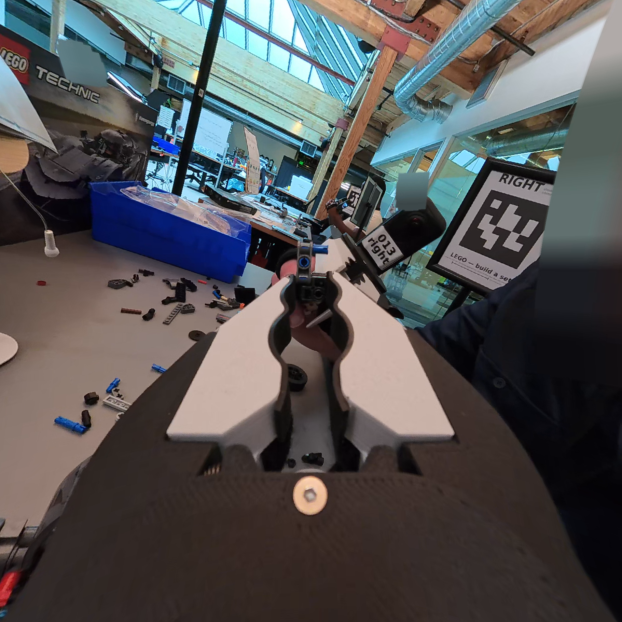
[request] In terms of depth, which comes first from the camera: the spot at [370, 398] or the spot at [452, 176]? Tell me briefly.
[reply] Going with the spot at [370, 398].
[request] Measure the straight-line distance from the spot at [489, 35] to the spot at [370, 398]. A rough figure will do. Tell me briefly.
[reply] Around 471 cm.
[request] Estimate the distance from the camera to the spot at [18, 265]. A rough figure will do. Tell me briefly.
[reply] About 37 cm from the camera.
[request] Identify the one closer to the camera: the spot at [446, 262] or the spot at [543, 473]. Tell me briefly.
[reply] The spot at [543, 473] is the nearer one.
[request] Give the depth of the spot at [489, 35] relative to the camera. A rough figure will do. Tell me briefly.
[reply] Estimated at 299 cm.
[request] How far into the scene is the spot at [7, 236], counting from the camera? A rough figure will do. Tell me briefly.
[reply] The spot at [7, 236] sits about 39 cm away.
